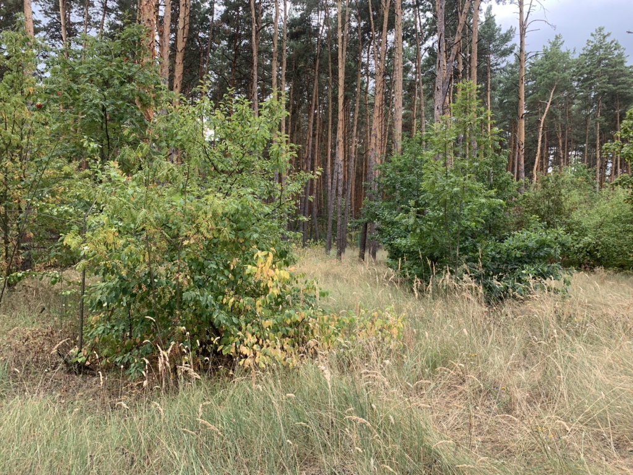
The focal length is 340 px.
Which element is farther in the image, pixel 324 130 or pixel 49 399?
pixel 324 130

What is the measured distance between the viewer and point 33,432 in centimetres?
234

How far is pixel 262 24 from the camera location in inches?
620

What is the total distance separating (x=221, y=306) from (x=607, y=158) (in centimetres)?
4153

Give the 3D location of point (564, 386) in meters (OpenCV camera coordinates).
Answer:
(1.91, 1.15, 2.60)

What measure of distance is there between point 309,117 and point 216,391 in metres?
19.8

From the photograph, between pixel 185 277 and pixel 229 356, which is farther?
pixel 229 356

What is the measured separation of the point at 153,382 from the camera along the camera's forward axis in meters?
3.19

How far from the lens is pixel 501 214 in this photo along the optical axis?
6246mm

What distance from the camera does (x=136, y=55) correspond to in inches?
208

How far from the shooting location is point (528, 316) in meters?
4.39

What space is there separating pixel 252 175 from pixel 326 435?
300 centimetres

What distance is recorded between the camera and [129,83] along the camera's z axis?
496cm

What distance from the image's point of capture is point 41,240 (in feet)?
19.1

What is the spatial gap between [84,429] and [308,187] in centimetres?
1978

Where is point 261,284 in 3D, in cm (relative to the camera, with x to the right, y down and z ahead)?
(-53, 46, 328)

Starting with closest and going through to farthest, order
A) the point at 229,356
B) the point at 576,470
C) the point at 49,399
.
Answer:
the point at 576,470
the point at 49,399
the point at 229,356

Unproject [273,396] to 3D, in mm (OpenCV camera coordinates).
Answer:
(-316, 1172, 2484)

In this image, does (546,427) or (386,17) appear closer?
(546,427)

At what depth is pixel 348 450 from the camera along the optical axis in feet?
6.82

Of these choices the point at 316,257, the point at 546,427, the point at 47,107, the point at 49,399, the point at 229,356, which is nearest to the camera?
the point at 546,427

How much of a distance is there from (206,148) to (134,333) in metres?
2.16

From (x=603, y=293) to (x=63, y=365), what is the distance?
7.86 m
